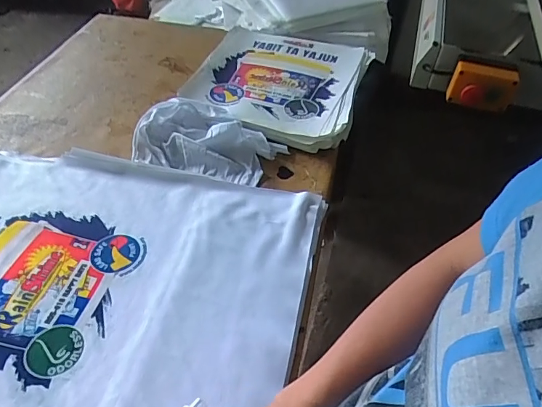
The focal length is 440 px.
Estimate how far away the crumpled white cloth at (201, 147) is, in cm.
84.7
